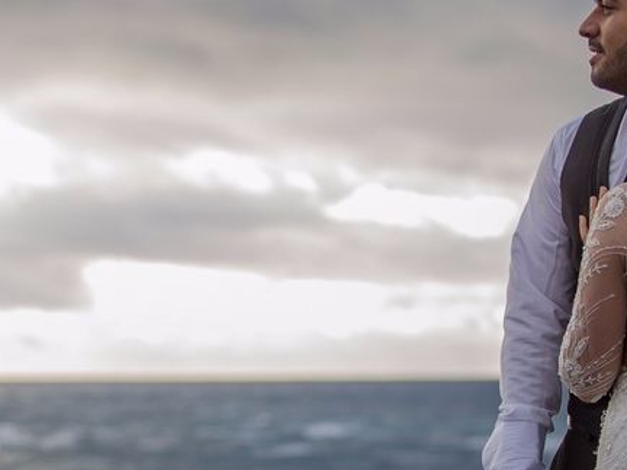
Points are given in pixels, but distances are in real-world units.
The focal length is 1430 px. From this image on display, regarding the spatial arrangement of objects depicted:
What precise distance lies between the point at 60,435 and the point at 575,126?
161ft

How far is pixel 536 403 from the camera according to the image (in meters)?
2.73

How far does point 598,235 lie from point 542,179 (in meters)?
0.47

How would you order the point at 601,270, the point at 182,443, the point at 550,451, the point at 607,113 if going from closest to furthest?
the point at 601,270 < the point at 607,113 < the point at 550,451 < the point at 182,443

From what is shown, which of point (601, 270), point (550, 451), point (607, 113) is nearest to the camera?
point (601, 270)

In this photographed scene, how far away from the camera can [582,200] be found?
279 cm

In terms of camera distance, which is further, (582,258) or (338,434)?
(338,434)

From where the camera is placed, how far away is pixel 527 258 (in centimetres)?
283

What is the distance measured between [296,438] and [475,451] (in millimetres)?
8924

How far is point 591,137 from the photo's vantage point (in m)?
2.87

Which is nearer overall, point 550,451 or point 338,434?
point 550,451

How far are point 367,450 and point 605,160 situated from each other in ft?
130

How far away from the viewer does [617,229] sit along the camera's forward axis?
95.7 inches

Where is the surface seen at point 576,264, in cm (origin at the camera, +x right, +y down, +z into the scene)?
(50, 6, 280)

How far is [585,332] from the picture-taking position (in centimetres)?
247

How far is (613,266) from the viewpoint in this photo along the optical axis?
2427mm

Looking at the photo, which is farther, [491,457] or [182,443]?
[182,443]

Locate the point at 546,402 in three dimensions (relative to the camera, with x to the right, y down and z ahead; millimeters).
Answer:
(443, 320, 2759)

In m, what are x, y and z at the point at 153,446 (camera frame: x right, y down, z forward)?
(-4.97, 6.55, 43.96)

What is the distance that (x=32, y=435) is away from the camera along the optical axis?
167 ft

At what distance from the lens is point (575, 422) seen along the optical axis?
2716 millimetres

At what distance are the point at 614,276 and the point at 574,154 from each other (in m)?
0.50

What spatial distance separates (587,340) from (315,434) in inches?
1950
